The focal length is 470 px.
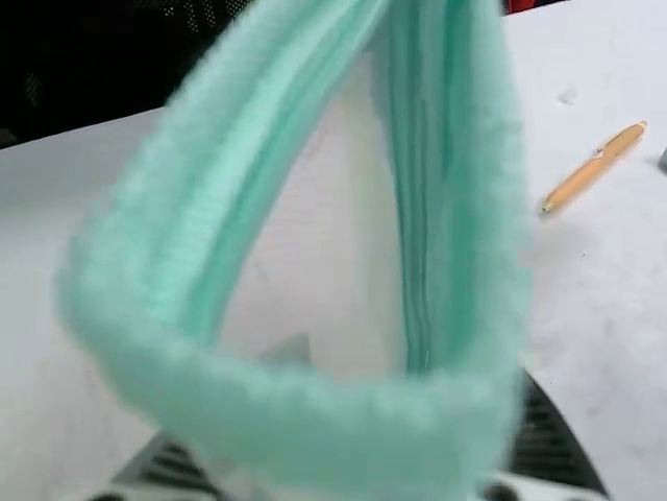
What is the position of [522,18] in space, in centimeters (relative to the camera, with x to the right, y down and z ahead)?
(21.1, -26.1, 52.8)

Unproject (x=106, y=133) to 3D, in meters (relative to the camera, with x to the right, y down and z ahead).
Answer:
(-0.195, -0.103, 0.407)

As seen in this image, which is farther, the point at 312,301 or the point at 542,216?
the point at 542,216

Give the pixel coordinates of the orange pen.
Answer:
(592, 168)

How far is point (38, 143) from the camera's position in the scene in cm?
40.2

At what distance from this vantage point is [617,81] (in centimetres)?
44.0

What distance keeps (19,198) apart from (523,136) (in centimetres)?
40.0

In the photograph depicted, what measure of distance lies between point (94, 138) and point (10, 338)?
0.19m

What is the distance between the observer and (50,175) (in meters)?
0.37

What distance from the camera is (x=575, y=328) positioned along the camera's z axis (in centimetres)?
27.2

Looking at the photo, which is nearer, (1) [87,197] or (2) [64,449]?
(2) [64,449]

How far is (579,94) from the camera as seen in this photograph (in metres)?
0.43

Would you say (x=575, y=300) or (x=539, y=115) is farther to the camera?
(x=539, y=115)

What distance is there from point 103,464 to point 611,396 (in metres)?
0.26

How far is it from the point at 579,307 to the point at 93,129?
402mm

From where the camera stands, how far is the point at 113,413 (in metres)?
0.25

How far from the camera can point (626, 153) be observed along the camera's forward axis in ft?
1.22

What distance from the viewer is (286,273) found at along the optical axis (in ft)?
0.79
